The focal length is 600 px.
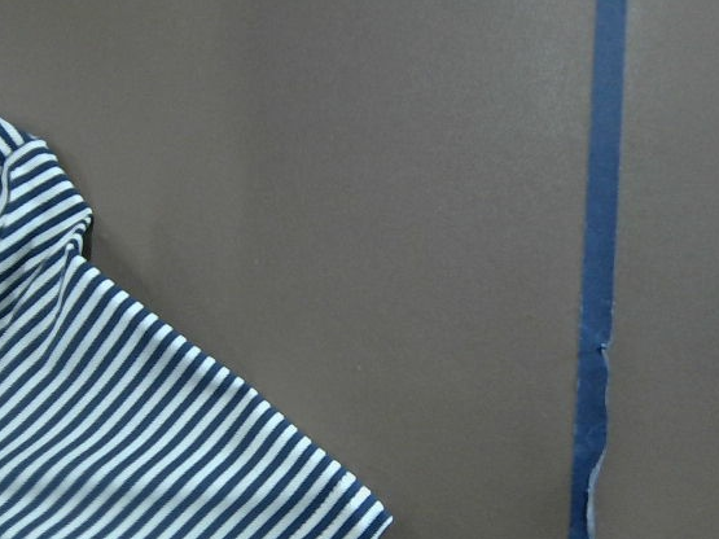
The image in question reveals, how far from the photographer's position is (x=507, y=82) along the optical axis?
211 mm

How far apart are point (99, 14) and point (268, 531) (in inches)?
8.05

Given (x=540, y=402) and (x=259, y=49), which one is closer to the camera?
(x=540, y=402)

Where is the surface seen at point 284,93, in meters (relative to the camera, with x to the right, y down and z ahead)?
(-0.028, -0.065, 0.221)

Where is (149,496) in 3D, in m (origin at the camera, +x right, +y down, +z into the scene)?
(-0.072, 0.078, 0.204)

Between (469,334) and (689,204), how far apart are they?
8.4cm

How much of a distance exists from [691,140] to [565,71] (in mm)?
47

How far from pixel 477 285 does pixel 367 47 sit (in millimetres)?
95

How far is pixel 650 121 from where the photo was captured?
203mm

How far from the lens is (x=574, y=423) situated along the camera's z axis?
193 mm

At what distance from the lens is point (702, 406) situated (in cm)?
19.0

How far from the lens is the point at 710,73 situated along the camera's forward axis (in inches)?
7.94

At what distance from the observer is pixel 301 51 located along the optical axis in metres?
0.222

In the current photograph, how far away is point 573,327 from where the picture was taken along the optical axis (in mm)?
197

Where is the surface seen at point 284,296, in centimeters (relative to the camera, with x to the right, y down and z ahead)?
(-2.7, 0.9, 21.2)

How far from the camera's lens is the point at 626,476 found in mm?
189

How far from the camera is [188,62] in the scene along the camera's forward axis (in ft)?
0.746

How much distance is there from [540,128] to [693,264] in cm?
6.7

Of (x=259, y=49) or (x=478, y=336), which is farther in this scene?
(x=259, y=49)

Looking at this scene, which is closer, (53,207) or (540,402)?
(540,402)
